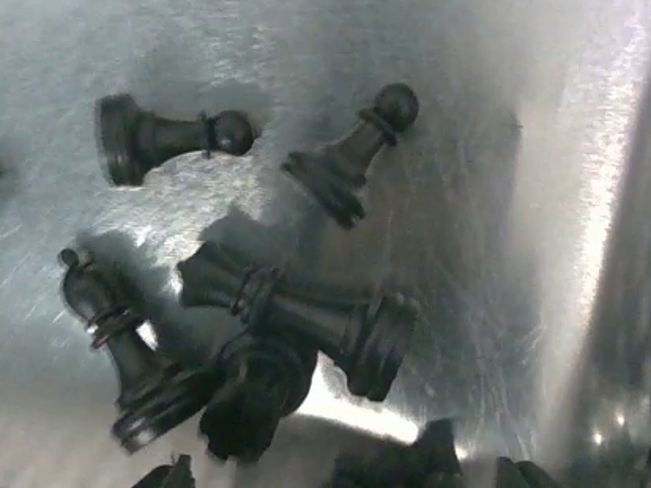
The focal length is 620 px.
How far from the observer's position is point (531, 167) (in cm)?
10.7

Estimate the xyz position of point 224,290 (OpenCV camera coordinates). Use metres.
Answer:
(-0.017, 0.008, 0.106)

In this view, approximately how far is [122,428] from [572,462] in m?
0.083

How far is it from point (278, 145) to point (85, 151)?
0.035 m

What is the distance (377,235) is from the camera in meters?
0.111

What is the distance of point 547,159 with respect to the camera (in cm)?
10.7

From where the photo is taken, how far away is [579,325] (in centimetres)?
11.1

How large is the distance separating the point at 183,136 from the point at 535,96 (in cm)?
6.0

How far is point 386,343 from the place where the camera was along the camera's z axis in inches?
3.91

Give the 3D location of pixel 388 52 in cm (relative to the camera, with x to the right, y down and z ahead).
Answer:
(1.1, -3.2, 10.6)

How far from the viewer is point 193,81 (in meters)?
0.109

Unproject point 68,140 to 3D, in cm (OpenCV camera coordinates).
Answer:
(-4.6, -1.9, 11.2)

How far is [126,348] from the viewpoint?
108 millimetres

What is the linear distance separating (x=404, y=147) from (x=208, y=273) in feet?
0.132

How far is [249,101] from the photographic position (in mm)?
109

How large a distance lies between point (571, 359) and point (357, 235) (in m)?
0.046

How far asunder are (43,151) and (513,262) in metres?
0.087

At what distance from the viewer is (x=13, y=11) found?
0.109m
